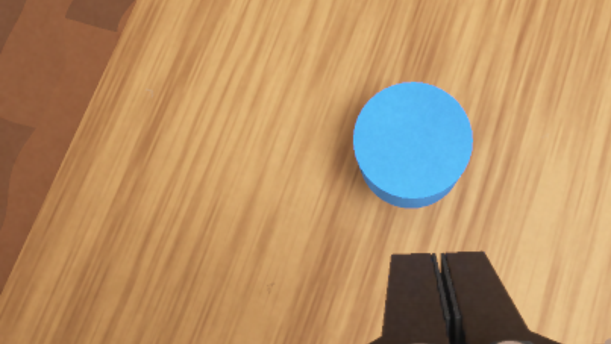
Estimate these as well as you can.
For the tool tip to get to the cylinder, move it 0.1 cm left, 0.8 cm up and 8.7 cm forward.
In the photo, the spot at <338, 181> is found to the left of the gripper.
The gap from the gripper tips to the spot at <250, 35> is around 16.1 cm.
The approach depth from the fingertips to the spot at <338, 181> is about 11.3 cm.
